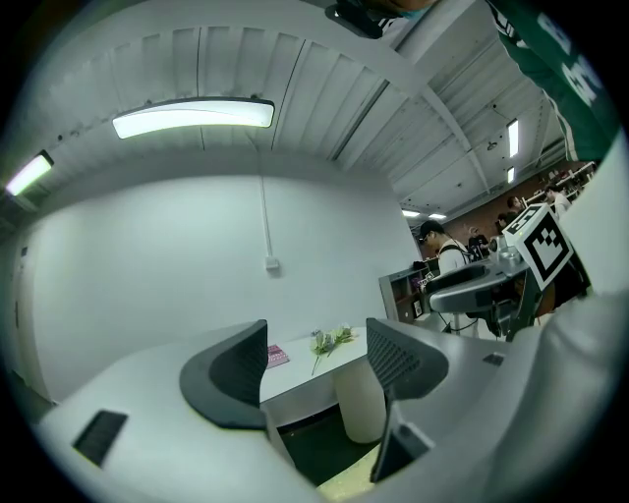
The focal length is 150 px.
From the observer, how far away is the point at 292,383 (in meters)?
0.449

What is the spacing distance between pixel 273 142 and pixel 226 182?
66.8 centimetres

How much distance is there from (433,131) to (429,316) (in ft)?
7.753

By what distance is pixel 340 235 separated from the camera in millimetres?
1380

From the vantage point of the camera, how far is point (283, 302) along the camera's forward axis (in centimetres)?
100.2

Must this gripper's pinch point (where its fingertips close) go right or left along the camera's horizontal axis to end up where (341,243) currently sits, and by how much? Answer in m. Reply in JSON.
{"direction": "right", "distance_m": 0.225}

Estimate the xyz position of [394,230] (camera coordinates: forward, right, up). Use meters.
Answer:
(1.754, 0.996, 0.238)

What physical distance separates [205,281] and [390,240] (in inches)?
72.47

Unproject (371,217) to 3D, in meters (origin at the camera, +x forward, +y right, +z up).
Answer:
(1.640, 0.633, 0.365)

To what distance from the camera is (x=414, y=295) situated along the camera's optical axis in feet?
4.990

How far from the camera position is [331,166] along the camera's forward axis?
1669 millimetres

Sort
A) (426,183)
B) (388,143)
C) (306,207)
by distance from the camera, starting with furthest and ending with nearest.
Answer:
(426,183), (388,143), (306,207)

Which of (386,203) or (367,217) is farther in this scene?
(386,203)

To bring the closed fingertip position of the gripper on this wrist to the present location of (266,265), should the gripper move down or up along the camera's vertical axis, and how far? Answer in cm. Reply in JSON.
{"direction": "down", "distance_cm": 6.4}

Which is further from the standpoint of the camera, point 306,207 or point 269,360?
point 306,207

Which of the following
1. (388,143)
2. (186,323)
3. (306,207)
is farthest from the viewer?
(388,143)

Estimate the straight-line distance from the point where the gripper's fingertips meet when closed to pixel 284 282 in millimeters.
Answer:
989

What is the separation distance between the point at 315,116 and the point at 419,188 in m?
2.774

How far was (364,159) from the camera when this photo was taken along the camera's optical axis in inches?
72.13

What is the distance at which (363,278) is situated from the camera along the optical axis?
1329 mm

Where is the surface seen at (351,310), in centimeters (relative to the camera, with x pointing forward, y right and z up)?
(118.2, 29.6, -52.5)

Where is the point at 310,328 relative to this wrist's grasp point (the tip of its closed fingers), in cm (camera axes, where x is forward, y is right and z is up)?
(90.0, -5.3, -53.2)

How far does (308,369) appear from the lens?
538mm

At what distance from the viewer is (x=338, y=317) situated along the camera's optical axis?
3.676 ft

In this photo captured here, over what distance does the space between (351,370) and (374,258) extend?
1082mm

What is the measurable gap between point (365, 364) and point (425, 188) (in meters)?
3.661

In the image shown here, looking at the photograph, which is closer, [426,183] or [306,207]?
[306,207]
